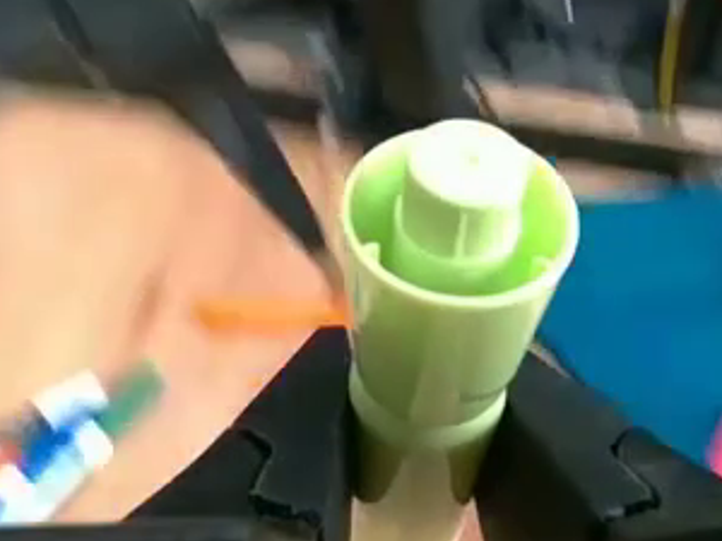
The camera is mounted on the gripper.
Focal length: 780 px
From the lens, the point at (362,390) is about 8 centimeters away.
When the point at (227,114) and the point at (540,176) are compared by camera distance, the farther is the point at (227,114).
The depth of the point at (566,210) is 7 centimeters.
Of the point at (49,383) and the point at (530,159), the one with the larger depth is the point at (49,383).
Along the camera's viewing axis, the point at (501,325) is 7 centimeters out.
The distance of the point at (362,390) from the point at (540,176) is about 3 centimeters.
